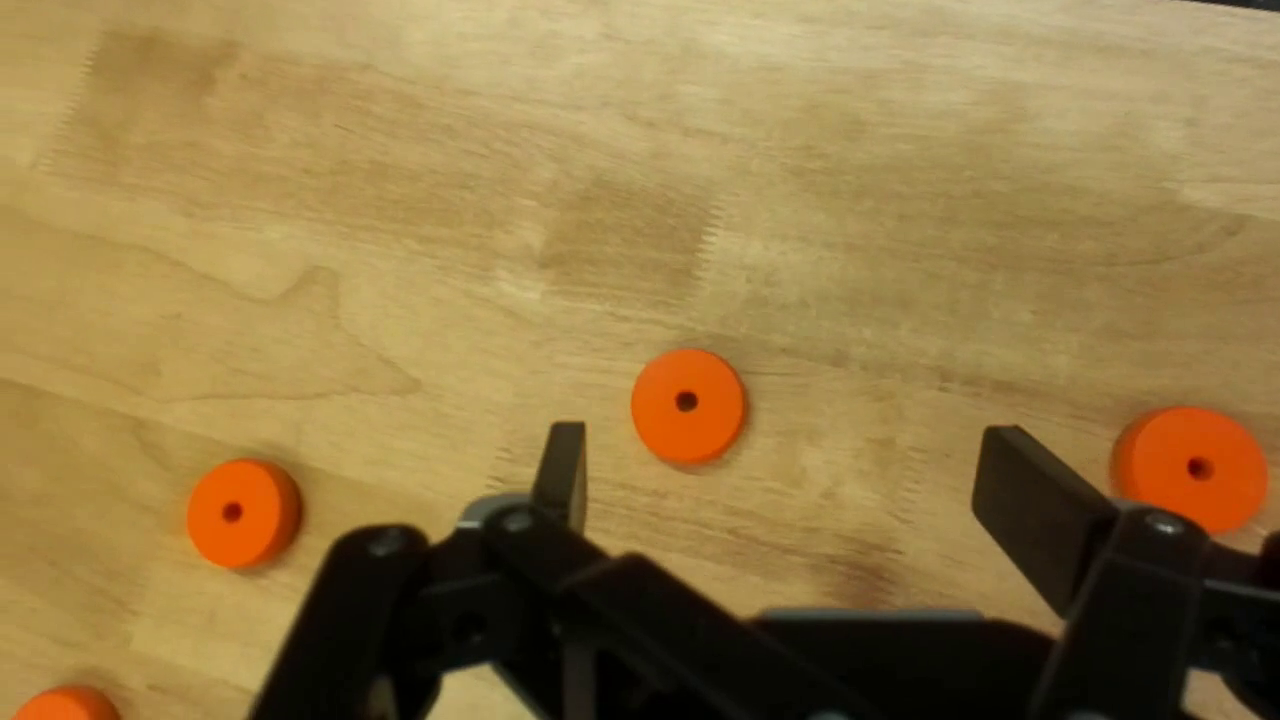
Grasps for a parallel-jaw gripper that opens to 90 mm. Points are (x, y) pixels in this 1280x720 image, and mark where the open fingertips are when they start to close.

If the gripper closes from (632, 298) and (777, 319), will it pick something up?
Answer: No

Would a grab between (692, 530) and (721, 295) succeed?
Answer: Yes

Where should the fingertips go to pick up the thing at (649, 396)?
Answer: [[616, 458], [763, 357]]

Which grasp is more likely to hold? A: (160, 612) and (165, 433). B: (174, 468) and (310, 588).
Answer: B

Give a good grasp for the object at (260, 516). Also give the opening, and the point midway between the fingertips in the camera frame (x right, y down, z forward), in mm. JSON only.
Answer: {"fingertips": [[244, 596], [255, 431]], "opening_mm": 56, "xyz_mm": [-137, 52, 256]}

